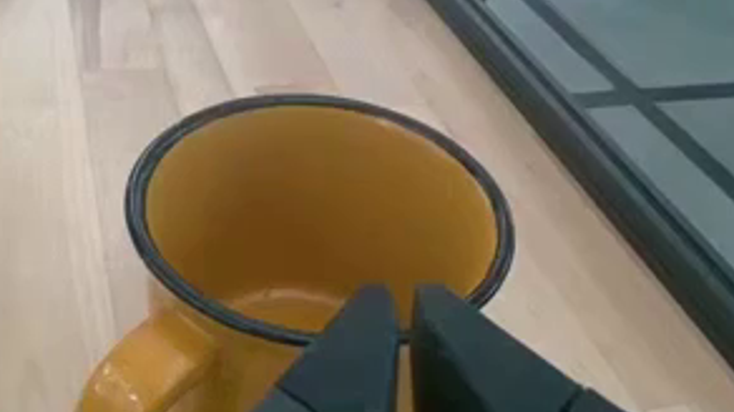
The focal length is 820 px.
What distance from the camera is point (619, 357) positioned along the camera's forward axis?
1.114 feet

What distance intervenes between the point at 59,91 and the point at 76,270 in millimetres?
137

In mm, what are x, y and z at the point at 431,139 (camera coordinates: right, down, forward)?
(21, -22, 273)

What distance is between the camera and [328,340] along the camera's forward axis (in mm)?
89

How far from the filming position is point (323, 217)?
29.2cm

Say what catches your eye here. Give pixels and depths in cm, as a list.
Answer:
- amber mug (323, 234): 29.5 cm

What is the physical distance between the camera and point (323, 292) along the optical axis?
0.31 meters

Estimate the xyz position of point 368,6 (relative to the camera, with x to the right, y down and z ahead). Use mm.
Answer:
(0, -136, 558)

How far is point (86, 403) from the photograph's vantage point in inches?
8.04

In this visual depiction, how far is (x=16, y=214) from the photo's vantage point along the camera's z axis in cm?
35.0

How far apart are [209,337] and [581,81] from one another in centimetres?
228.5

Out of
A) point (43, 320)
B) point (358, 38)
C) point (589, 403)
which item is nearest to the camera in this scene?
point (589, 403)

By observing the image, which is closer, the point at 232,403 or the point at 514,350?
the point at 514,350

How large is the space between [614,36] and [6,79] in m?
2.44

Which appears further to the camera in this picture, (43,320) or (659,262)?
(659,262)

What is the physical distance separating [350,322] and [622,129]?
220.4cm

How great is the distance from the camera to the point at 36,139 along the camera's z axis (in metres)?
0.39

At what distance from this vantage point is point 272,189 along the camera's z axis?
28.3cm
